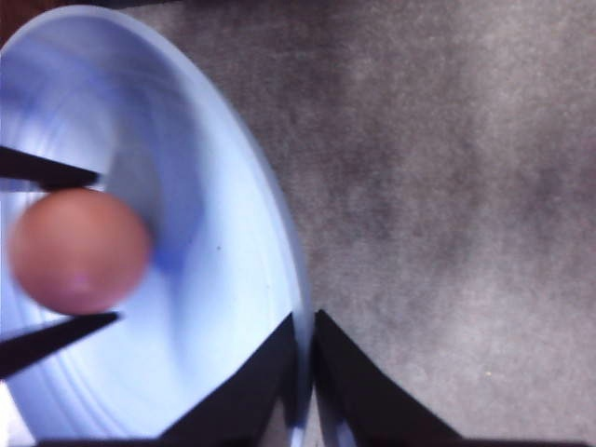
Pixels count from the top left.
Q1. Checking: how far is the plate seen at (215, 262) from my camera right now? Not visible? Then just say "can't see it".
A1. 5.9 inches

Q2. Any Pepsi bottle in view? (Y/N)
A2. N

